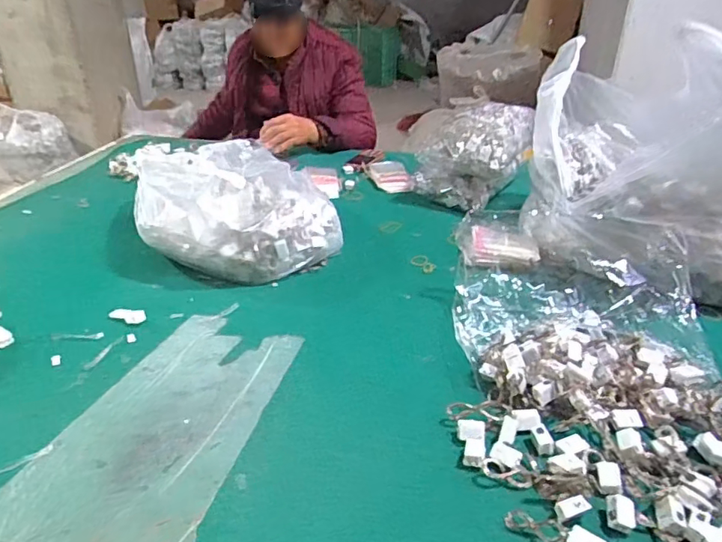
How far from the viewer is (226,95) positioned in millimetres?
1737

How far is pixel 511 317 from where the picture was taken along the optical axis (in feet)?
2.352

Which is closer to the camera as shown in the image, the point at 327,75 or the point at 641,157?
the point at 641,157

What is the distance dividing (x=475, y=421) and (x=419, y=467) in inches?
3.02

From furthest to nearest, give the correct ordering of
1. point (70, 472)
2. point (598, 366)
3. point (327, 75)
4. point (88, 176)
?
point (327, 75), point (88, 176), point (598, 366), point (70, 472)

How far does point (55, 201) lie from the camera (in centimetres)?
114.9

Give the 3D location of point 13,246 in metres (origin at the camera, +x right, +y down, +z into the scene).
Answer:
(-0.612, -0.043, 0.938)

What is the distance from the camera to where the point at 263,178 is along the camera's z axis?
882 millimetres

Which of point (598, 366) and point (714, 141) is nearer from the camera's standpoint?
point (598, 366)

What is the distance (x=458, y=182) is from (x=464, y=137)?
0.295ft

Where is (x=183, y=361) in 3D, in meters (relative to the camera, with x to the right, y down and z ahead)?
(-0.222, 0.113, 0.665)

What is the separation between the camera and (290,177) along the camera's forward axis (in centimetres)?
92.1

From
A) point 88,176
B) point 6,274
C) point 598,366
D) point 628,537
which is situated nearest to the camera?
point 628,537

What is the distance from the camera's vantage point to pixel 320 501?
0.498m

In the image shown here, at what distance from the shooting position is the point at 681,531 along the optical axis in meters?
0.451

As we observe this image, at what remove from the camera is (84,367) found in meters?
0.657

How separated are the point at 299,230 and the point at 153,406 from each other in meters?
0.350

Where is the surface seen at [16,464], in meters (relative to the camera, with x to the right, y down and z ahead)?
(-0.342, 0.192, 0.528)

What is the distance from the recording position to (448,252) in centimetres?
93.2

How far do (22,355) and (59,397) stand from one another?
4.51 inches

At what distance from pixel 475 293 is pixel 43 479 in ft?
1.788

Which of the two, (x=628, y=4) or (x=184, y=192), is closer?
(x=184, y=192)

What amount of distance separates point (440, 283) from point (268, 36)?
1.095 m
